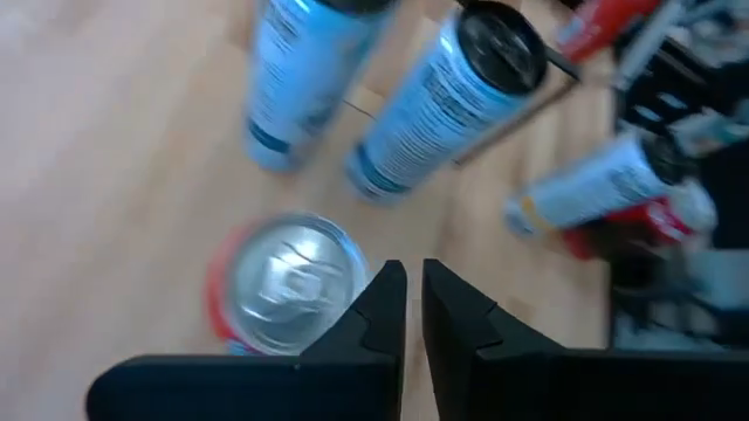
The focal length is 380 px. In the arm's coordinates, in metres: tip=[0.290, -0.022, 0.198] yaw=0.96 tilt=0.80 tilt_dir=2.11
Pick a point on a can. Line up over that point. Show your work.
Can: at (476, 75)
Where the gripper would land: (284, 328)
Gap right in the image ~ 0.041 m
Gap up in the image ~ 0.096 m
Image right, in the arm's axes = (cos(yaw), sin(yaw)) = (cos(0.96), sin(0.96)) = (0.574, 0.819)
Image up, in the arm's axes = (-sin(yaw), cos(yaw)) = (-0.819, 0.574)
Move = gap right * image right + gap up * image up = 0.041 * (0.574, 0.819) + 0.096 * (-0.819, 0.574) = (-0.055, 0.089) m
Goal = tip + move = (0.290, -0.022) + (-0.055, 0.089) = (0.235, 0.067) m
Distance to move = sqrt((-0.055)**2 + 0.089**2) = 0.105 m
Lined up before moving (within 0.02 m)? 0.105 >= 0.02, so no
